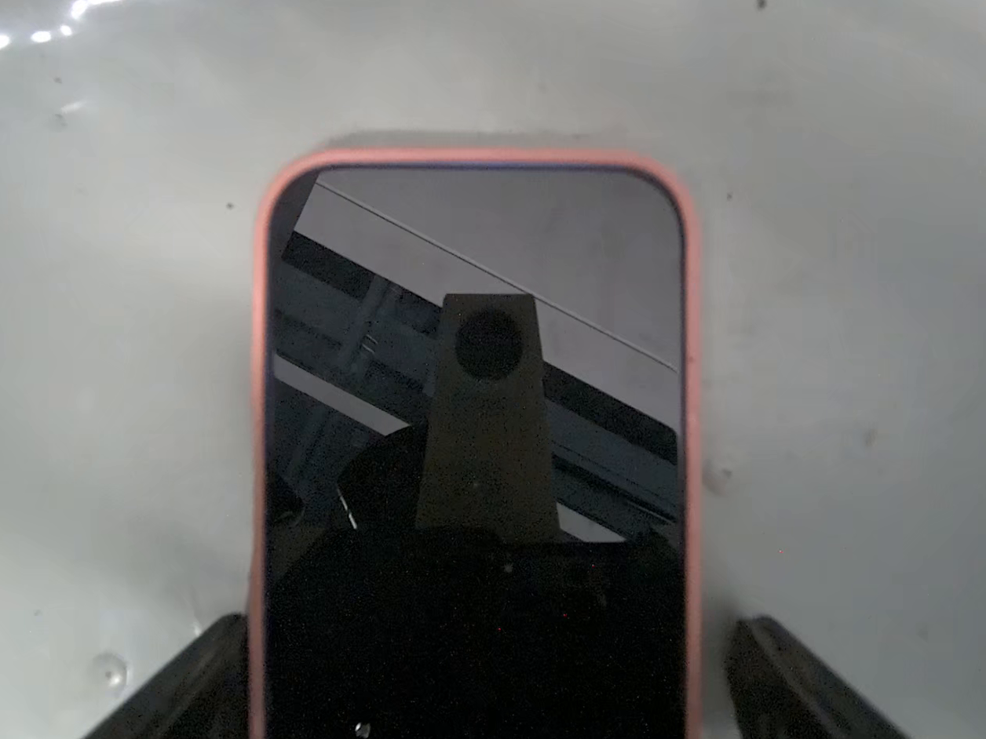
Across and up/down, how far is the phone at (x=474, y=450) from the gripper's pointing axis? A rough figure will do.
Left by 0.01 m and up by 0.03 m.
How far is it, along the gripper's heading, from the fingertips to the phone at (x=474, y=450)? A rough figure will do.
0.01 m.
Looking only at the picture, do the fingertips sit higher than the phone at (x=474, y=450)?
No.
